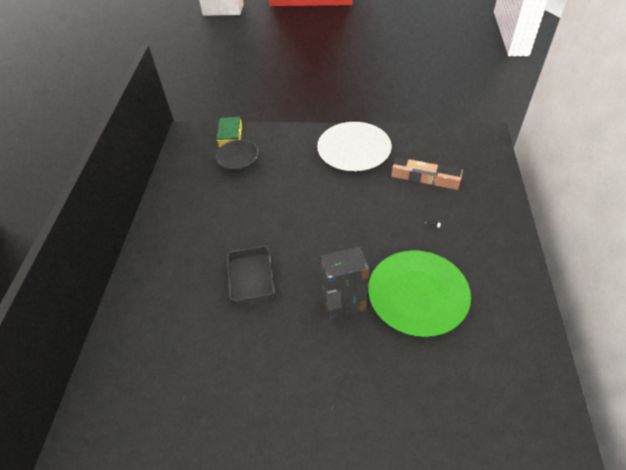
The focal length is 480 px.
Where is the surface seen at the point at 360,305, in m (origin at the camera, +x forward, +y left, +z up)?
(1.092, -0.108, -0.160)

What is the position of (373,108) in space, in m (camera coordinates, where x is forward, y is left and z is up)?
(2.666, -0.335, 0.696)

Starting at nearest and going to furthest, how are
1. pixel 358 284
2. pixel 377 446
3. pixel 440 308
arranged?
pixel 377 446
pixel 358 284
pixel 440 308

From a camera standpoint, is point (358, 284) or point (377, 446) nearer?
point (377, 446)

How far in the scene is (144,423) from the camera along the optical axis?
3.197 feet

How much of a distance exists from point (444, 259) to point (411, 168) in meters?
0.30

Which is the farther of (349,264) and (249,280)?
(249,280)

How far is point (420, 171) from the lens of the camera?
4.383 ft

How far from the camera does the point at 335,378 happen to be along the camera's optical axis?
1014 mm

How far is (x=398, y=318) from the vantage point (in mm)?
1084

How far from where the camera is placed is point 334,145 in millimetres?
1471

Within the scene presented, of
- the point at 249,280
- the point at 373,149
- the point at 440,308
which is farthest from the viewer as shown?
the point at 373,149

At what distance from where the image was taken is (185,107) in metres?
2.75

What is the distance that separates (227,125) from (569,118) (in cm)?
95.5

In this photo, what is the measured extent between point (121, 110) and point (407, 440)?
1.03 metres

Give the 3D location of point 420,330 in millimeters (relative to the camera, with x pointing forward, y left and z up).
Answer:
(1057, -236, -209)

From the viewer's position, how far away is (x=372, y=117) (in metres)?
2.62

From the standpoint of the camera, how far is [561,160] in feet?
4.01

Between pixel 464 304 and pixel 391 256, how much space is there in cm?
20.4

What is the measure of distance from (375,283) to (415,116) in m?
1.70

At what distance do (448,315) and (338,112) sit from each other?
5.909 ft

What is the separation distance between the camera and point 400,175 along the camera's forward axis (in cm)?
136.8
